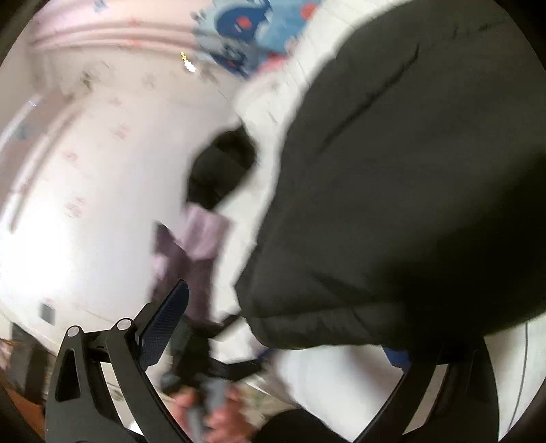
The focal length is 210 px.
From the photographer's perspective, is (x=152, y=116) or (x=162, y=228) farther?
(x=152, y=116)

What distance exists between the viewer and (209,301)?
54.4cm

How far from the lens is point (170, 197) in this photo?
3.384ft

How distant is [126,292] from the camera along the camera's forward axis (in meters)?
0.797

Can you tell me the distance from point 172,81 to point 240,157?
96.5 cm

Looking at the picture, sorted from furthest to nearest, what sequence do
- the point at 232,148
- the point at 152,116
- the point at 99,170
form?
the point at 152,116
the point at 99,170
the point at 232,148

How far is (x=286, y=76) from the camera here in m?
0.763

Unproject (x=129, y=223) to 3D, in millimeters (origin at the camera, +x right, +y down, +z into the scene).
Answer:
(-719, -1, 898)

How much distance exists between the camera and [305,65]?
61.3 cm

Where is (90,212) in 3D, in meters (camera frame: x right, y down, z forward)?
(-0.955, -0.059, 0.809)

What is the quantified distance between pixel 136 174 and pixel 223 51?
0.807m

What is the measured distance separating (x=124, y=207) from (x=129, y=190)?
9.9 centimetres

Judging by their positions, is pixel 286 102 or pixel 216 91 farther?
pixel 216 91

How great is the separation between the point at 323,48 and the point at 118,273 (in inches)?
49.11

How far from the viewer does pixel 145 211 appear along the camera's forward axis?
953 mm

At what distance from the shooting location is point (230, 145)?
0.726 metres

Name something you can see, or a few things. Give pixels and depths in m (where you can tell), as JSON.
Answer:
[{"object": "lilac cloth", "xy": [201, 238], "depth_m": 0.582}, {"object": "bright white wall", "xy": [84, 204]}, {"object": "dark garment", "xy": [410, 187]}]

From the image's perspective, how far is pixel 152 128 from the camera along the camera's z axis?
42.95 inches
